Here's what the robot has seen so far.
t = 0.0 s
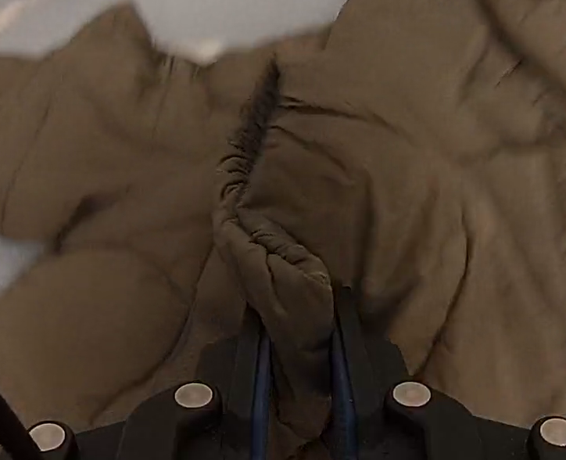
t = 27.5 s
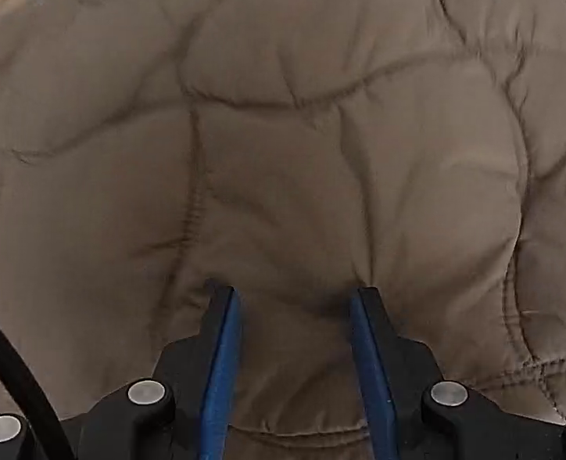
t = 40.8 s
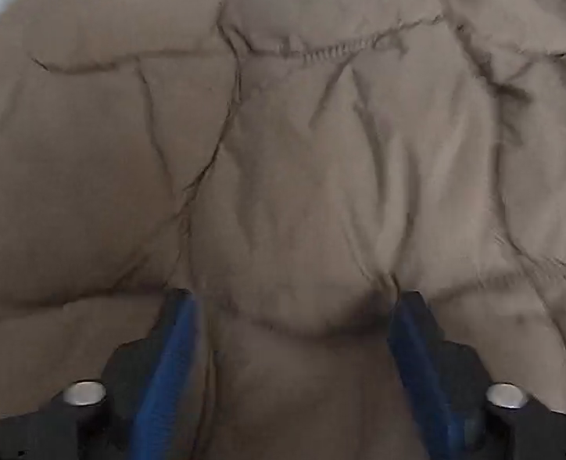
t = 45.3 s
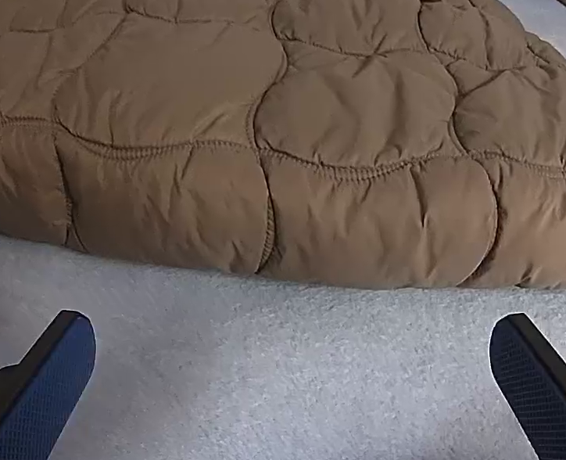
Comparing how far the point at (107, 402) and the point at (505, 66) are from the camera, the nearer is the point at (107, 402).
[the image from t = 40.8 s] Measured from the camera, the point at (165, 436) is 0.080 metres away.
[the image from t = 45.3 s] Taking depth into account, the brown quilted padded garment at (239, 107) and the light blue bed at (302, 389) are 0.132 metres apart.
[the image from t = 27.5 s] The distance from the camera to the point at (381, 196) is 0.123 metres.
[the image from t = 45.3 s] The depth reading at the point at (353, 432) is 0.198 metres.
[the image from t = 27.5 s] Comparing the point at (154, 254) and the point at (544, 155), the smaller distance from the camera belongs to the point at (544, 155).
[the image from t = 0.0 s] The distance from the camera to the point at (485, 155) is 0.177 metres.
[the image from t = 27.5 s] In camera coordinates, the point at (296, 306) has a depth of 0.128 metres.
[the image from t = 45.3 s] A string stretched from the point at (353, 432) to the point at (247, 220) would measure 0.105 metres.
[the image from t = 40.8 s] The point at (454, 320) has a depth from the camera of 0.109 metres.
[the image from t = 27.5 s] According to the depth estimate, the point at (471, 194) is 0.117 metres from the camera.
